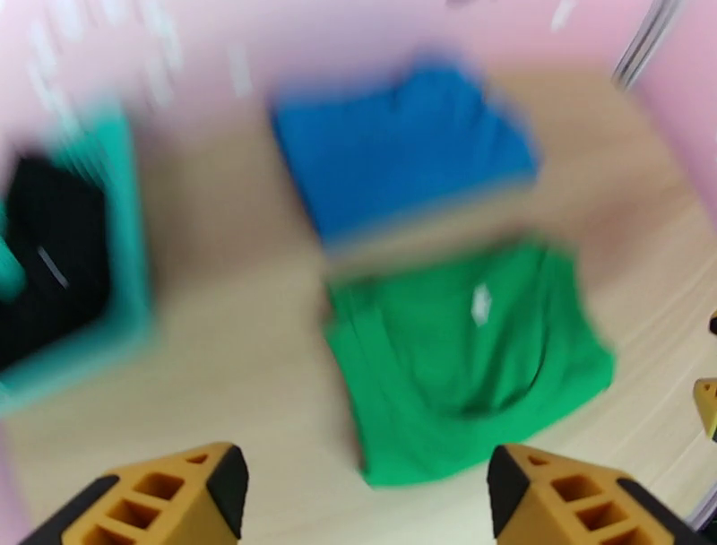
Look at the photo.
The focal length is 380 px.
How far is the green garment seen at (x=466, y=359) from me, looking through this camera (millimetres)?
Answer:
Around 305 mm.
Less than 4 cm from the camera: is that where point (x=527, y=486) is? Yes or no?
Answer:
No.
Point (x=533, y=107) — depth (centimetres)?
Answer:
Around 43.4 cm.
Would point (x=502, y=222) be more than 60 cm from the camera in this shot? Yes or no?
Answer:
No.
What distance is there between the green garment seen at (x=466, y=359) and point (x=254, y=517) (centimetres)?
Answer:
Around 23.4 cm.
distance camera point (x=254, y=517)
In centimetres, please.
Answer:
Around 27.0 cm.
